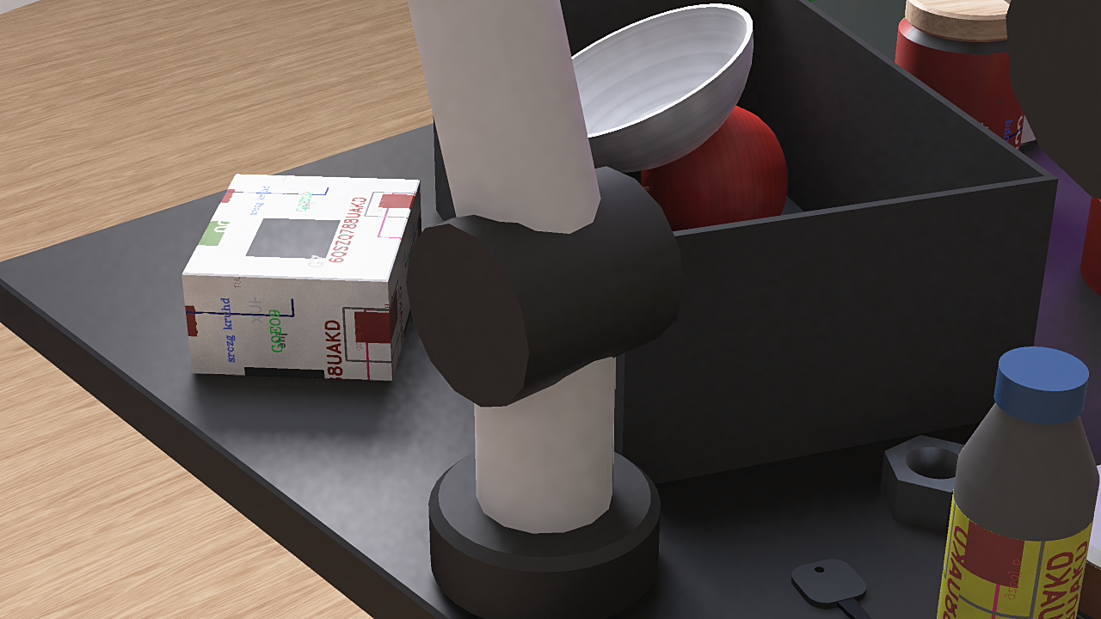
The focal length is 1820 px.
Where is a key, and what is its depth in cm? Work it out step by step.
Position in the image: (831, 586)
Edges: (792, 572), (864, 595)
Size in the image = sqrt((864 - 792)**2 + (595 - 572)**2) = 76 px
Physical size ~ 3.0 cm
Distance from the camera = focal length * physical size / size in the image = 1820 * 3.0 / 76 = 71.8 cm
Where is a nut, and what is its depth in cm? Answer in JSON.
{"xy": [920, 481], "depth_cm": 76.2}
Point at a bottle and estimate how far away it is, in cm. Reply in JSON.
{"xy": [1023, 496], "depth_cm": 61.7}
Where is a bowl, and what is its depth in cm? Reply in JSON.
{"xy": [658, 78], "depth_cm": 97.2}
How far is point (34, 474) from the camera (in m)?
2.321
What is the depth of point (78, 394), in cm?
249.5
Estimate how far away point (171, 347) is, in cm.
90.0
